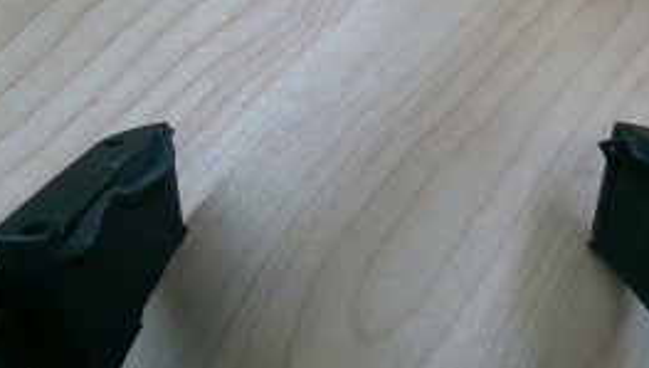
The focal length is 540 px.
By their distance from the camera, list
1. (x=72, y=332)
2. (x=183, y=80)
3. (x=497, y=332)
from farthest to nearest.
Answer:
(x=183, y=80), (x=497, y=332), (x=72, y=332)

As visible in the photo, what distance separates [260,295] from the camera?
9.7 centimetres

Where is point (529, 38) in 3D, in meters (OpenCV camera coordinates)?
(0.046, -0.033, 0.117)

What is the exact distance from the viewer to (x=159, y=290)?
0.323ft

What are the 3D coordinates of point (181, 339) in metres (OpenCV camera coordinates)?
(-0.025, 0.027, 0.095)

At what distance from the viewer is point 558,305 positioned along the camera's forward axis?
0.10 metres

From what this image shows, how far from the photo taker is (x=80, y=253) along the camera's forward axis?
2.52 inches

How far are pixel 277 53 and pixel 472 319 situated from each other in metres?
0.07

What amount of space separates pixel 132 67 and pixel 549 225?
0.09 meters

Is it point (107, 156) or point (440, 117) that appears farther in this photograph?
point (440, 117)

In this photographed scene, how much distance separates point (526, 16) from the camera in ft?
0.39

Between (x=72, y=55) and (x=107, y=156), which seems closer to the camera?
(x=107, y=156)

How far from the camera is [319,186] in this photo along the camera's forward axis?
10.5cm

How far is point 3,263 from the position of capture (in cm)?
6.2

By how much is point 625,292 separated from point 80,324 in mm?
89

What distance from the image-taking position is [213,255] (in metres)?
0.10

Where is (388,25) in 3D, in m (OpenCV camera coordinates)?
(0.015, -0.036, 0.119)

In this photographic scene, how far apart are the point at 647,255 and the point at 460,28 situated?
64 mm

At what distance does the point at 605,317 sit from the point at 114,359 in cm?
8.1

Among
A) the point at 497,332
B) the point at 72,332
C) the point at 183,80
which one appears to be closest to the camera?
the point at 72,332

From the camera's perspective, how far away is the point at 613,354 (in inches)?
3.58

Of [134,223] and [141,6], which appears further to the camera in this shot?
[141,6]
